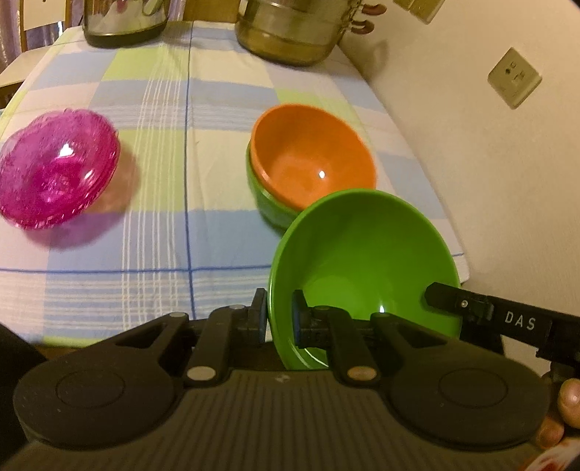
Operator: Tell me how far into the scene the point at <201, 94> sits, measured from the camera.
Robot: 41.9 cm
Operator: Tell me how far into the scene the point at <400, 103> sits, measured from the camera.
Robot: 57.6 cm
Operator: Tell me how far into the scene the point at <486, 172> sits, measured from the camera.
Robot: 40.3 cm
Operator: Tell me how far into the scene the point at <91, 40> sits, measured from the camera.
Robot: 37.4 cm
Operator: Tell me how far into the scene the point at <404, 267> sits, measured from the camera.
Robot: 21.1 cm
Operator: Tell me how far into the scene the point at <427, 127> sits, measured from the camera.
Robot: 51.8 cm
